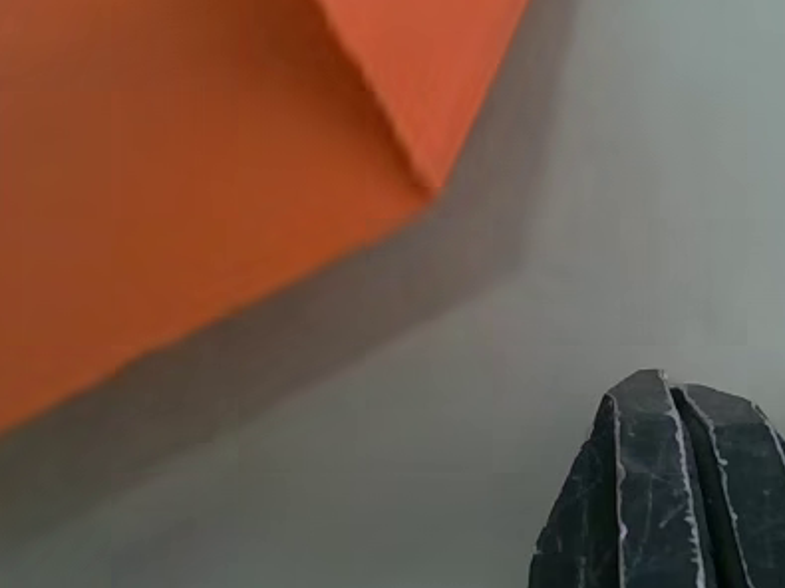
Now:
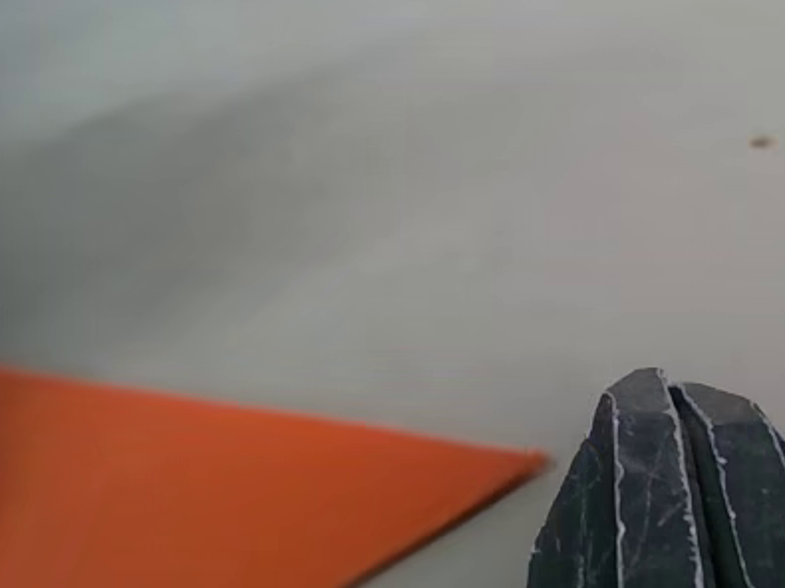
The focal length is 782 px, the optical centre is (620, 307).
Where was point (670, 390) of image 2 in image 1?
on the gripper
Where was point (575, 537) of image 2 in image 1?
on the gripper
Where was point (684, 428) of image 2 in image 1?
on the gripper
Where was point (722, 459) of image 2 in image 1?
on the gripper
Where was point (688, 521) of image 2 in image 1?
on the gripper
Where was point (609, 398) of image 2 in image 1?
on the gripper
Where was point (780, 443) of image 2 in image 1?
on the gripper
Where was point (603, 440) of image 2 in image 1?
on the gripper
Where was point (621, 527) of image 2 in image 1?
on the gripper
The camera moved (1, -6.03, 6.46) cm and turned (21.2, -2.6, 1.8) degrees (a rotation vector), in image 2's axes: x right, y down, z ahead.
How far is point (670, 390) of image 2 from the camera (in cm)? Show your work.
Same point in image 1: it moves with the camera, so can't triangulate
Depth ≈ 8.6 cm
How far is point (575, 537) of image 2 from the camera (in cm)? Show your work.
Same point in image 1: it moves with the camera, so can't triangulate
Depth ≈ 6.5 cm
